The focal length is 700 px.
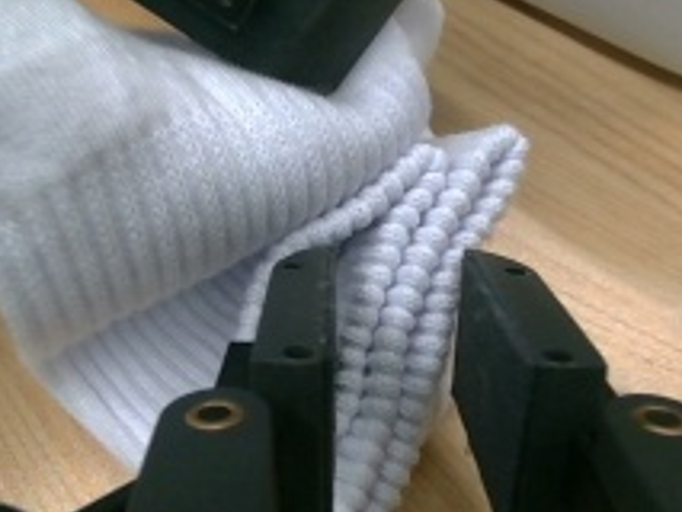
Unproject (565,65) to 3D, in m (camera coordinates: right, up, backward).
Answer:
(0.053, 0.045, -0.167)

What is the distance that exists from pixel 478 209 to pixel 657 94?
0.193 feet

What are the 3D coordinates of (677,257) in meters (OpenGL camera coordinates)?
(0.066, 0.000, -0.135)

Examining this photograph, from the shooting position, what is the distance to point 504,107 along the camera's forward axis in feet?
0.54

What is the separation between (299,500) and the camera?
74 mm

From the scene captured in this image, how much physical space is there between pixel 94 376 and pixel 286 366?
0.05 meters

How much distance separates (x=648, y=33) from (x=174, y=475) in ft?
0.46

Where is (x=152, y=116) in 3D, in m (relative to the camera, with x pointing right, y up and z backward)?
(-0.026, 0.019, -0.099)

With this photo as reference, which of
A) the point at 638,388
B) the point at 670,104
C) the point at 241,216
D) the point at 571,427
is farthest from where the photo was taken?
the point at 670,104

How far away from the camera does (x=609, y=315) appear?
13.2 cm

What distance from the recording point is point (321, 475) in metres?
0.07

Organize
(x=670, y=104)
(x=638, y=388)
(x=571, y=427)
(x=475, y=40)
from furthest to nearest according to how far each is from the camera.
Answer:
(x=475, y=40) → (x=670, y=104) → (x=638, y=388) → (x=571, y=427)

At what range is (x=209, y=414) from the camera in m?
0.07

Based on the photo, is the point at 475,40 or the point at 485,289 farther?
the point at 475,40

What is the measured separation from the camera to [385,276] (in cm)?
11.4

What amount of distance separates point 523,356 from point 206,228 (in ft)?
0.14

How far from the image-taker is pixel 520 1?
0.18 m

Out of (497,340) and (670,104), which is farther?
(670,104)

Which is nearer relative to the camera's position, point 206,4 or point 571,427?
point 571,427

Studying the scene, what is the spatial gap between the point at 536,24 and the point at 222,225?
0.390ft

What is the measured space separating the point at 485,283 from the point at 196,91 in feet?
0.17

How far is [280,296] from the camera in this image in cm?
8.7

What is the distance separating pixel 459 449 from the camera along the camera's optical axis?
0.365 ft
